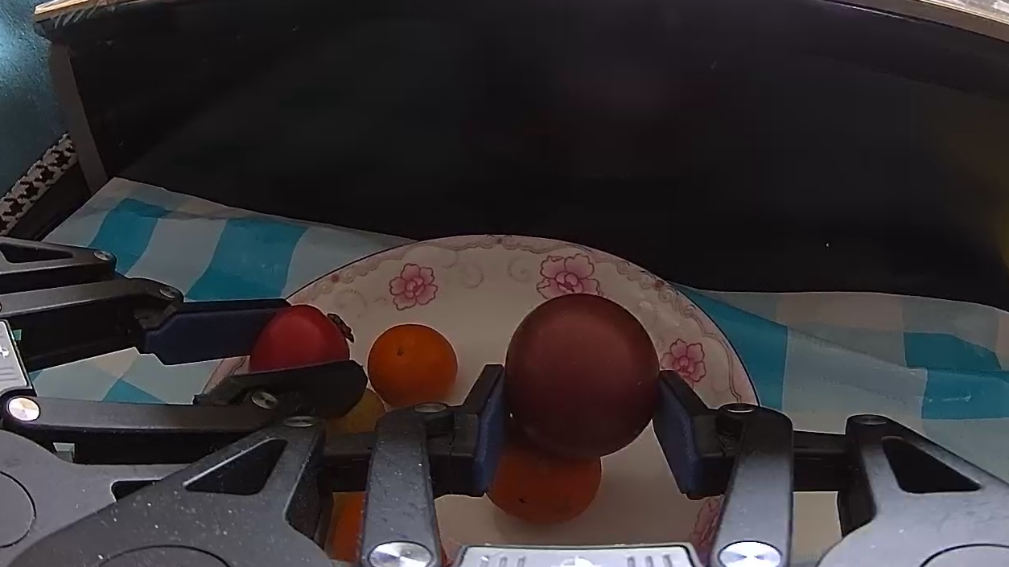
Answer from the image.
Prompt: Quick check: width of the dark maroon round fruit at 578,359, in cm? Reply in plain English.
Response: The breadth of the dark maroon round fruit at 578,359 is about 3.3cm.

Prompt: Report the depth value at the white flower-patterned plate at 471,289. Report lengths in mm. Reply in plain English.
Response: From where the picture was taken, the white flower-patterned plate at 471,289 is about 231mm away.

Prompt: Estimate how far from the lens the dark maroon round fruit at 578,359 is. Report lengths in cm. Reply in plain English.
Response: The distance from the camera to the dark maroon round fruit at 578,359 is 12.5cm.

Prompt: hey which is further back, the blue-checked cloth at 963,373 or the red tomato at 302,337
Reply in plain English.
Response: When the blue-checked cloth at 963,373 and the red tomato at 302,337 are compared by camera distance, the farther is the blue-checked cloth.

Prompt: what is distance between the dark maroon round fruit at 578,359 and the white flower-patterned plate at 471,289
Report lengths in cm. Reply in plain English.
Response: From the dark maroon round fruit at 578,359 to the white flower-patterned plate at 471,289 it is 11.4cm.

